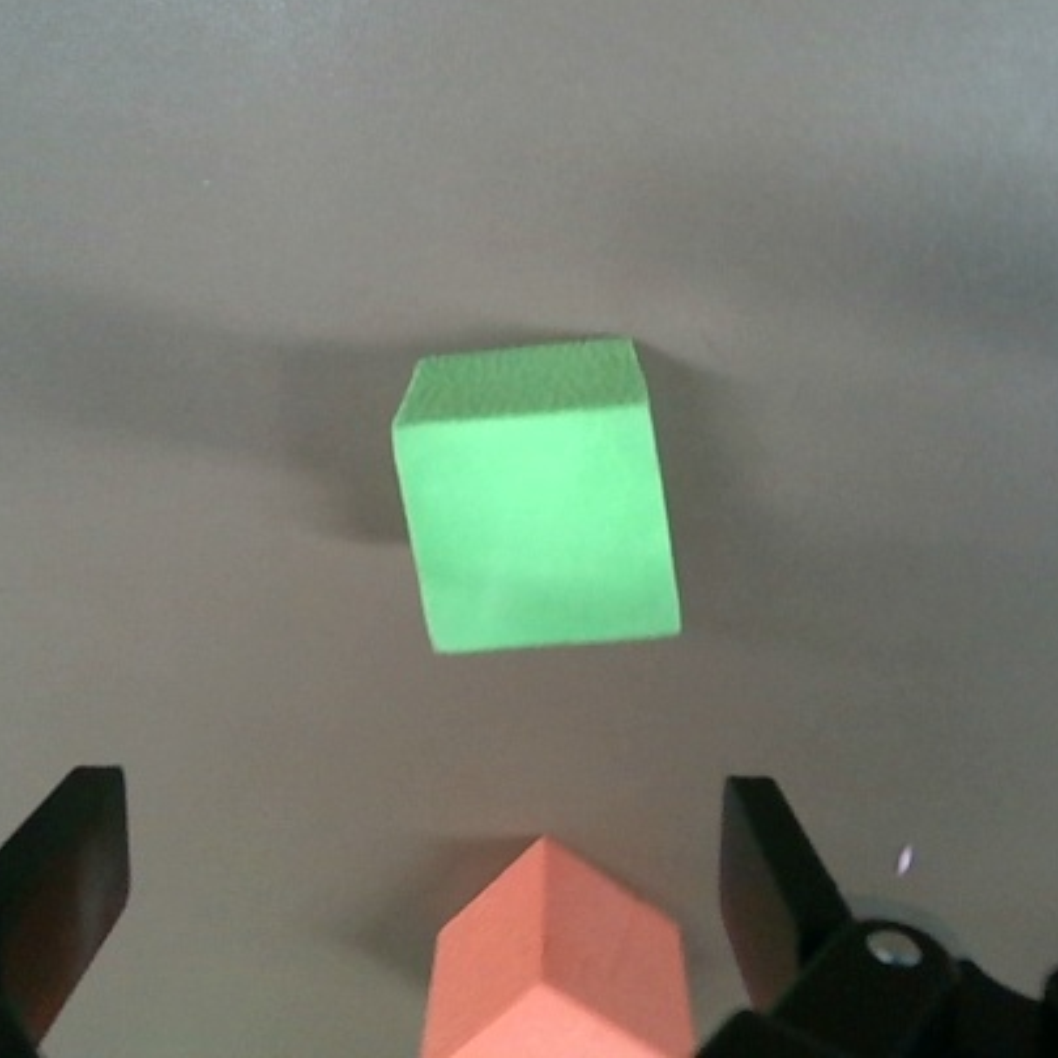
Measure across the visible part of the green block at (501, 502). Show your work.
True size ≈ 5.8 cm
Edges: (408, 514), (659, 482)
Size in the image = √((659 − 408)² + (514 − 482)²) = 253 px
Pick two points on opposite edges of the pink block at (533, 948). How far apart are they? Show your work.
True size ≈ 8.3 cm
Edges: (437, 948), (680, 948)
Size in the image = 680 − 437 = 243 px
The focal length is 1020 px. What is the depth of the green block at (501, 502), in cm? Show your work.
Distance from the camera = focal length × true size / size in the image = 1020 × 5.8 / 253 = 23.4 cm
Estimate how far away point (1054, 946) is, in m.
0.345
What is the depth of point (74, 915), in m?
0.132
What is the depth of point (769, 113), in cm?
25.4
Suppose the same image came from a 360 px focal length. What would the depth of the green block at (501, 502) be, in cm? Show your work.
Distance from the camera = focal length × true size / size in the image = 360 × 5.8 / 253 = 8.3 cm
